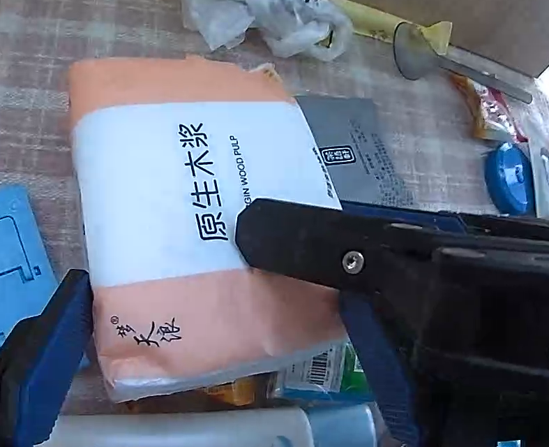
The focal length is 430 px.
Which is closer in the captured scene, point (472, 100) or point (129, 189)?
point (129, 189)

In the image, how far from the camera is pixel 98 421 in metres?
0.13

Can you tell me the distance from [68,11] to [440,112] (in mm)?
224

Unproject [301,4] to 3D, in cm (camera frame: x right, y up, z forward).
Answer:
(1.5, 10.5, 18.8)

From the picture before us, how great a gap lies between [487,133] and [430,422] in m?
0.23

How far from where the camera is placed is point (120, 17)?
7.13 inches

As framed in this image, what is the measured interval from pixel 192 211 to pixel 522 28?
0.30 m

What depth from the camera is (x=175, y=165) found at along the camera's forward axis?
0.388 feet

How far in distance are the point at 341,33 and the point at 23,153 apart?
0.17 m

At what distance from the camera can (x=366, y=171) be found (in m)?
0.20

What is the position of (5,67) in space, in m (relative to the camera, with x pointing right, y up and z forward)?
(-0.119, 0.067, 0.154)

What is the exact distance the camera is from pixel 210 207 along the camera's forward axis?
4.60 inches

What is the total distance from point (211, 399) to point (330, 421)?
0.152 ft

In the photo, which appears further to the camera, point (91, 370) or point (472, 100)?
point (472, 100)

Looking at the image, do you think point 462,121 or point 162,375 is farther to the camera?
point 462,121

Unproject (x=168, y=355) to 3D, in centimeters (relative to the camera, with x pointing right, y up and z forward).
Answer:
(-2.6, -3.4, 10.2)

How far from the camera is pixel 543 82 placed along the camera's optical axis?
332mm

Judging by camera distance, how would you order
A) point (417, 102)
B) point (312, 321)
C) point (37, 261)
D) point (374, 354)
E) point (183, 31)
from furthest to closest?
point (417, 102) > point (183, 31) > point (37, 261) > point (312, 321) > point (374, 354)

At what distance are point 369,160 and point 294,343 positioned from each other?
118mm

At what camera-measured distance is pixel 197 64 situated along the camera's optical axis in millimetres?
139

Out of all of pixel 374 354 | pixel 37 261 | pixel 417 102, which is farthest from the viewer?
pixel 417 102

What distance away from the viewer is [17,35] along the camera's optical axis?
15.8cm

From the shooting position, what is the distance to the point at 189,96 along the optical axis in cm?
13.0
